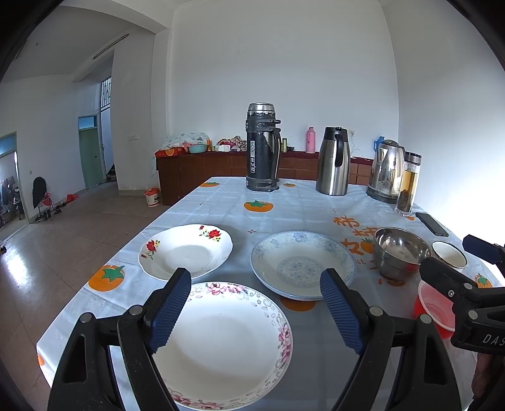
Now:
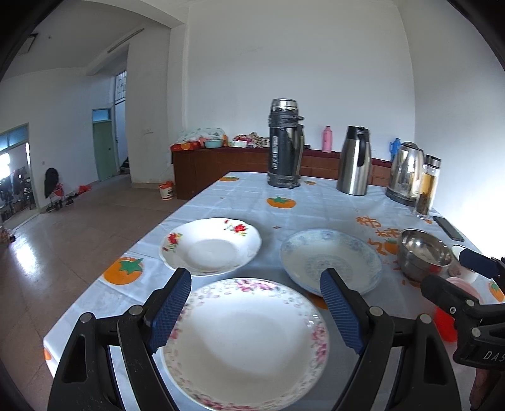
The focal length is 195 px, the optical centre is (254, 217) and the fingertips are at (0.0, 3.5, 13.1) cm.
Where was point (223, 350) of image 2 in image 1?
[195, 351]
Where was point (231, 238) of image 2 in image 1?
[206, 244]
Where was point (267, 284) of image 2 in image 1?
[235, 287]
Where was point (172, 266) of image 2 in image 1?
[149, 272]
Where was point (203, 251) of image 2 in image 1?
[180, 256]
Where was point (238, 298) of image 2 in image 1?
[209, 301]
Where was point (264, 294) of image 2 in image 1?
[233, 297]
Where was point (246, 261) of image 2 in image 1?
[218, 266]
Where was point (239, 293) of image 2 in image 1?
[210, 296]
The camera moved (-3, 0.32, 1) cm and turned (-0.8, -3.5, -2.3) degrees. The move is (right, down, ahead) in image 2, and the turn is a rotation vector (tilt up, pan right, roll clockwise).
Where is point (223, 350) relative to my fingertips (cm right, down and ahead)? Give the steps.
In image 1: (195, 351)
Lens distortion: too large to triangulate
Depth ≈ 17.5 cm
Right of the camera ≈ -3.4 cm
Down from the camera ≈ 14.5 cm
Offset = (right, down, depth) − fingertips = (-3.4, 14.5, 17.5) − (0.0, 3.5, 13.1) = (-3.4, 11.0, 4.4) cm
Between the fingers? no
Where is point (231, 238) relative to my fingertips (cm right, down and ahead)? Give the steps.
In image 1: (206, 244)
Lens distortion: too large to triangulate
Depth ≈ 37.6 cm
Right of the camera = (x − centre x) × depth / focal length = (231 − 254) × 37.6 / 195 = -4.4 cm
Down from the camera = (y − centre y) × depth / focal length = (238 − 217) × 37.6 / 195 = 4.0 cm
Offset = (right, down, depth) − fingertips = (-4.4, 4.0, 37.6) − (0.0, 3.5, 13.1) = (-4.4, 0.5, 24.5) cm
Between the fingers? no
